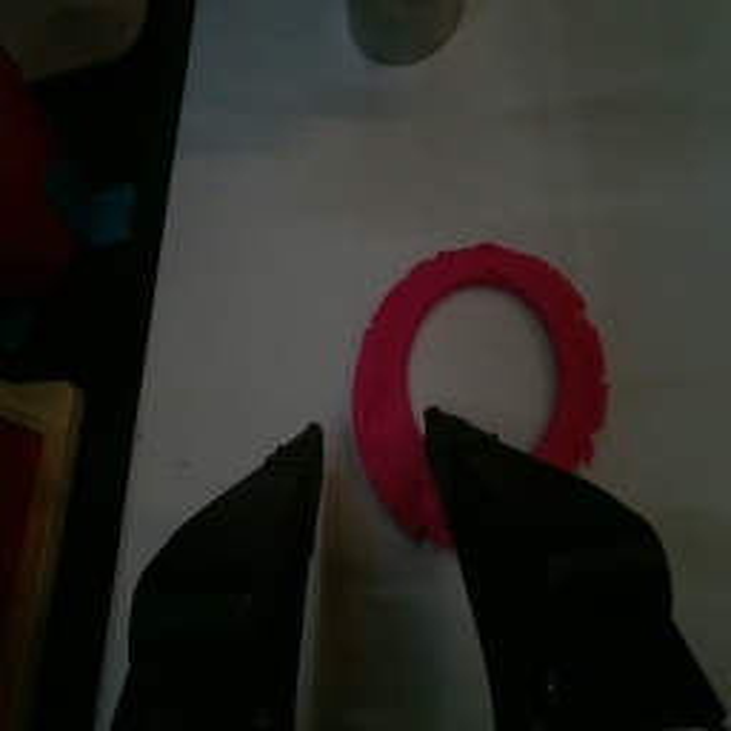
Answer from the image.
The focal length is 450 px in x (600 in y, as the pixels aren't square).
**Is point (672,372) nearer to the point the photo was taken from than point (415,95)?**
Yes.

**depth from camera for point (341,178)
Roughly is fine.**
Estimated at 17 centimeters.

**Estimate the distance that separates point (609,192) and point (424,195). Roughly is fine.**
Roughly 6 centimeters in a straight line.

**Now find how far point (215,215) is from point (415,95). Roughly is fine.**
My estimate is 8 centimeters.

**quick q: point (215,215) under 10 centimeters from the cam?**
No.

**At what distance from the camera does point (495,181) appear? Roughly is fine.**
16 centimeters or so.

